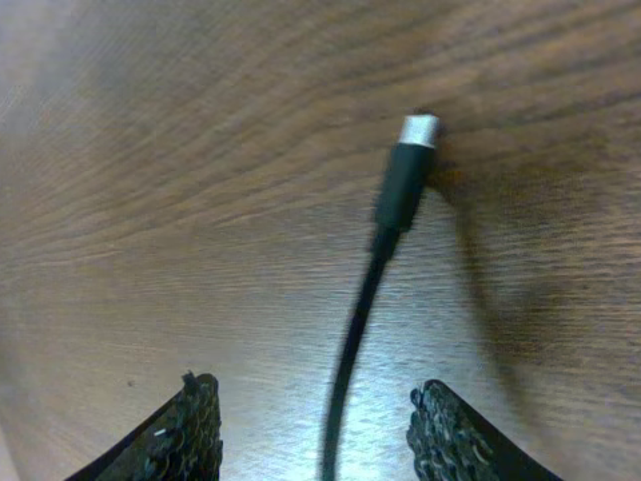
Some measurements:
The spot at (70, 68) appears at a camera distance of 21.3 cm.
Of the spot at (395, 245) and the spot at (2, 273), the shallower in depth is the spot at (395, 245).
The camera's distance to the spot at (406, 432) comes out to 12.6 cm.
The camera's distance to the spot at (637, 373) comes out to 8.3 cm.
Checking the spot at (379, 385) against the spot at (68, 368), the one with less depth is the spot at (379, 385).
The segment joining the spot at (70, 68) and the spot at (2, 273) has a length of 30.3 cm.
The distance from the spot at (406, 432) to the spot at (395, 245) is 5.9 cm.
